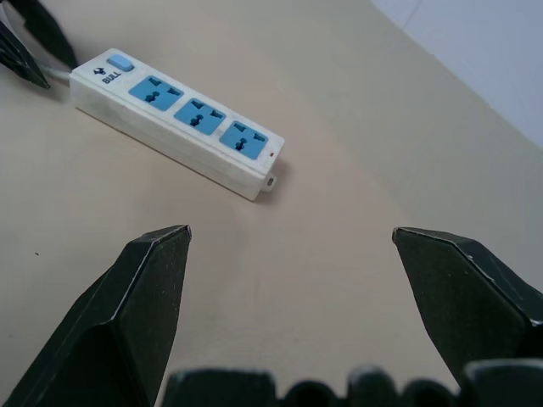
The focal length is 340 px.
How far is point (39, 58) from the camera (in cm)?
26.6
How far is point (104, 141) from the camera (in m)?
0.260
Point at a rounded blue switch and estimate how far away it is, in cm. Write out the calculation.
Location: (120, 61)
Opposite edges: (109, 56), (133, 68)
Size in the image = √((133 - 109)² + (68 - 56)²) = 27 px
Actual size ≈ 2.0 cm
Distance from the camera = focal length · actual size / size in the image = 340 · 2.0 / 27 = 25.2 cm
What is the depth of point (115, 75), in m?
0.257
